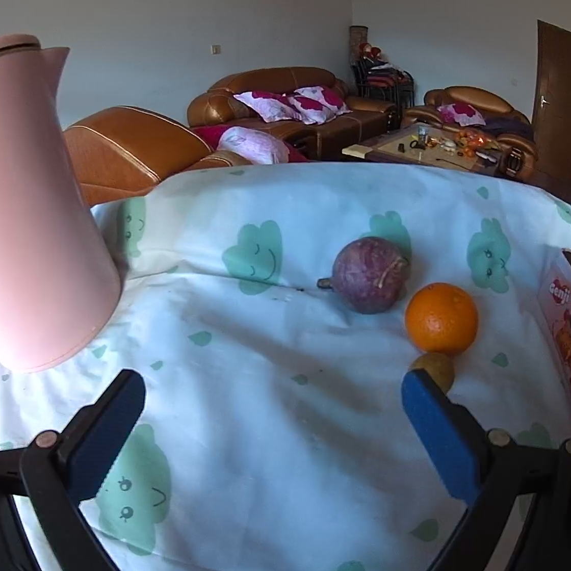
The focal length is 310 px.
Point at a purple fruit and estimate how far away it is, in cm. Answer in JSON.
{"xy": [370, 271], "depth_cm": 17.3}
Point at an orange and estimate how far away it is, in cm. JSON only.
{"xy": [441, 320], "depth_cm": 15.6}
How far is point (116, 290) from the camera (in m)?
0.228
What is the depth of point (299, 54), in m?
2.783
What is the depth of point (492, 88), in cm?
260.3
